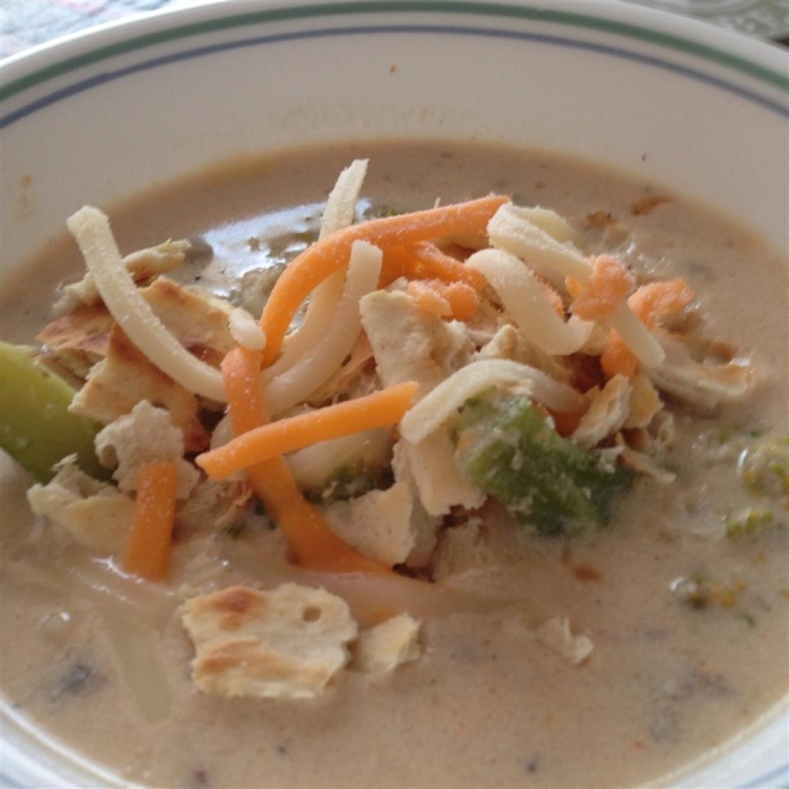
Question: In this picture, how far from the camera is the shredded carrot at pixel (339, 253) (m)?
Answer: 0.216 m

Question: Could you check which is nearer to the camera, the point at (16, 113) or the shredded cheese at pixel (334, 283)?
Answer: the shredded cheese at pixel (334, 283)

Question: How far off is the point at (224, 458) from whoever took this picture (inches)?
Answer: 7.9 in

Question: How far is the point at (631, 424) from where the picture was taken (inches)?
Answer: 8.6 in

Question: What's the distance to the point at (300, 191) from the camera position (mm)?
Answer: 289 mm

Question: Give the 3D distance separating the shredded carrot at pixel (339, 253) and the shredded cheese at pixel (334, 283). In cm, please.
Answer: 0.5 cm

